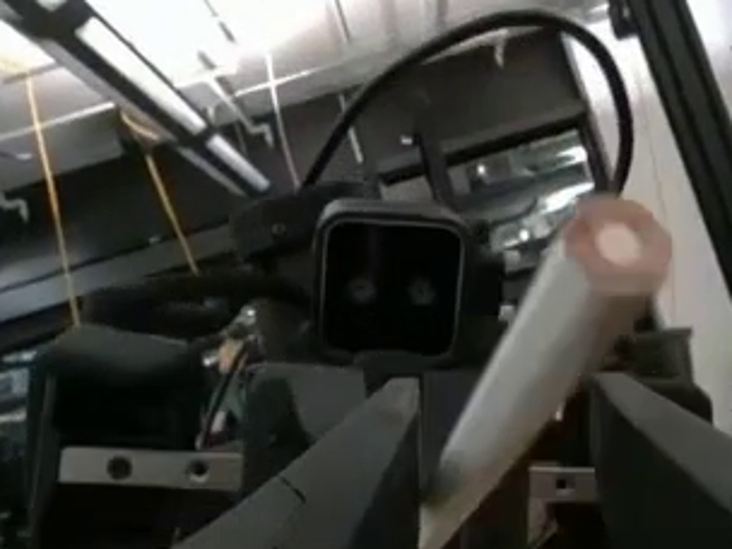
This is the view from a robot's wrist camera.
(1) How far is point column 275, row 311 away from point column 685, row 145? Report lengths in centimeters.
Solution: 43.6
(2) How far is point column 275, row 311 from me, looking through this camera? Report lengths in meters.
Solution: 0.284
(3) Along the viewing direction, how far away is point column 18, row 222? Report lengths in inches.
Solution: 198.9
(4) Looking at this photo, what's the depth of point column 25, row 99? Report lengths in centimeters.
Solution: 420.8
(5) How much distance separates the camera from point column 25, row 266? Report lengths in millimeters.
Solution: 5015
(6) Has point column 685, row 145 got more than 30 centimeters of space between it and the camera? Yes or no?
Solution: yes
